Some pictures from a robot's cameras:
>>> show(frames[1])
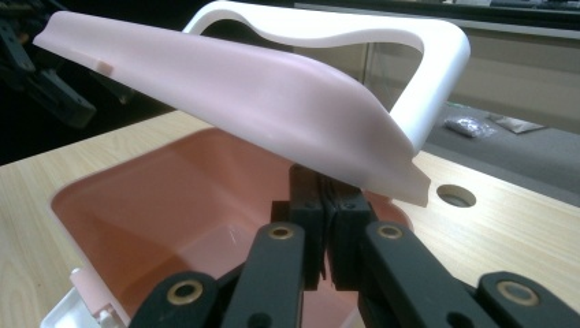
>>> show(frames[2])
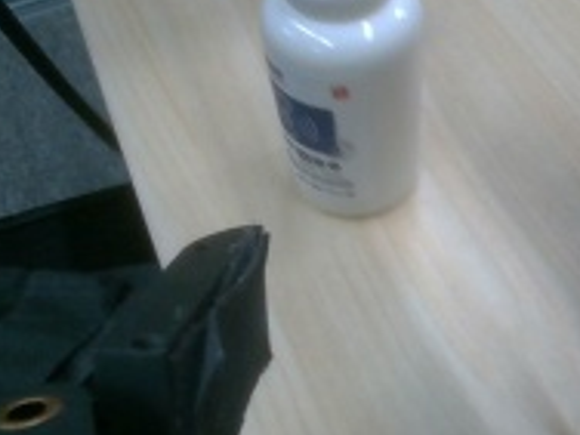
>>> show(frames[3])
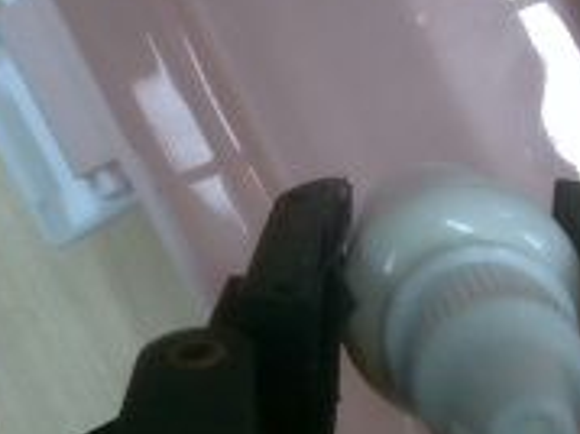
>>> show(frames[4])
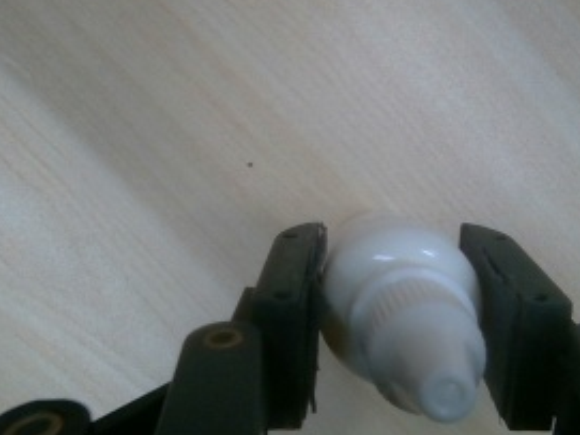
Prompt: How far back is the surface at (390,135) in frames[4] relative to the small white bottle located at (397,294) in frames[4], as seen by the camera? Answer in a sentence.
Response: The surface at (390,135) in frames[4] is 0.058 meters farther back.

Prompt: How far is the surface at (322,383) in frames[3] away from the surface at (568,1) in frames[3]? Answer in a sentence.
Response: The distance is about 0.199 meters.

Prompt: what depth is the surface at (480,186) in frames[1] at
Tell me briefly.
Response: About 0.421 meters from the camera.

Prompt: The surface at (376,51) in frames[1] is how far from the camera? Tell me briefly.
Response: 1.638 meters or so.

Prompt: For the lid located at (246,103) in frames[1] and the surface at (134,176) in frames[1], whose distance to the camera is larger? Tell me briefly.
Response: The surface at (134,176) in frames[1], I'd say.

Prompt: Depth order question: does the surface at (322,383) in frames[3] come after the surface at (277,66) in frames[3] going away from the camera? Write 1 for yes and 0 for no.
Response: 0

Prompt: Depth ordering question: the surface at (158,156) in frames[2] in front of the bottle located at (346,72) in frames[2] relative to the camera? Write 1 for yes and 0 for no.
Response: 0

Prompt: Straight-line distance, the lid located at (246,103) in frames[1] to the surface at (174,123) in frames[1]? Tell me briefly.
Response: Best guess: 0.565 meters.

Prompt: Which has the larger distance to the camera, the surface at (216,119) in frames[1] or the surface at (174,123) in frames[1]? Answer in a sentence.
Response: That's the surface at (174,123) in frames[1].

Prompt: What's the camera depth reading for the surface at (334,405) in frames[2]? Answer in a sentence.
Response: I'd say 0.136 meters.

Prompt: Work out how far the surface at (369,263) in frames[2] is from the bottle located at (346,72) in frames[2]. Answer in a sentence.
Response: My estimate is 0.049 meters.

